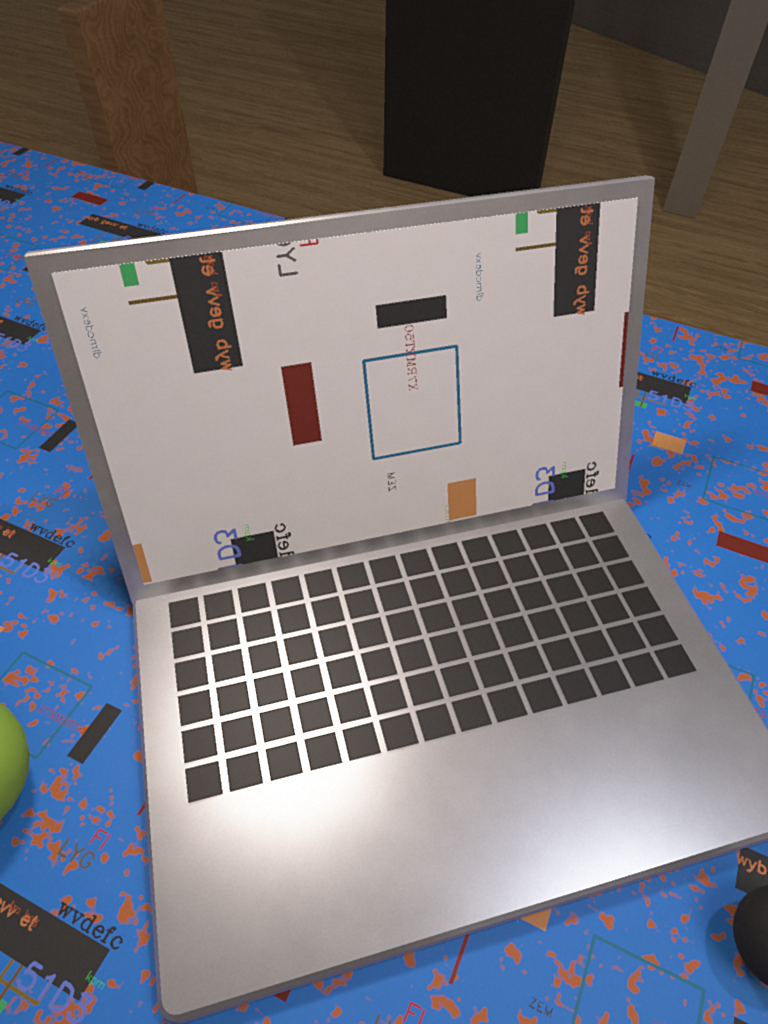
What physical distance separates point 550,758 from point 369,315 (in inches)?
9.22

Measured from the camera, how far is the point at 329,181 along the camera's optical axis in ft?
6.74

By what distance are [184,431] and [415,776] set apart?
0.20m

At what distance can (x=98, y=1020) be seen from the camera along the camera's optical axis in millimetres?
294

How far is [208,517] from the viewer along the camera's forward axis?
1.287 feet

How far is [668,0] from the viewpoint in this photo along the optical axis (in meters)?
2.56

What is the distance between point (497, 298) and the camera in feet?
1.23

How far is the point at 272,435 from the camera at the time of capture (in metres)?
0.38

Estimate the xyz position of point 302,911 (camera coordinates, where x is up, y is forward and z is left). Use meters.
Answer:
(-0.169, 0.309, 0.035)

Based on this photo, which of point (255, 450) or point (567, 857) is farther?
point (255, 450)

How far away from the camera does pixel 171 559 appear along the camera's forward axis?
39.8 centimetres

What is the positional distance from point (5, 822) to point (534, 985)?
9.76 inches

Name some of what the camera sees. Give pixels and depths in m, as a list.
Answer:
- laptop [392,579]: 0.416 m

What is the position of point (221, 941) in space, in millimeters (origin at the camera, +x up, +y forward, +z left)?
(-177, 302, 67)

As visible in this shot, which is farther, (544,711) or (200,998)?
(544,711)

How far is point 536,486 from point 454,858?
212 millimetres

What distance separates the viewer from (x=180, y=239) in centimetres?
32.7

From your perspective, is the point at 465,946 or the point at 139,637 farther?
the point at 139,637
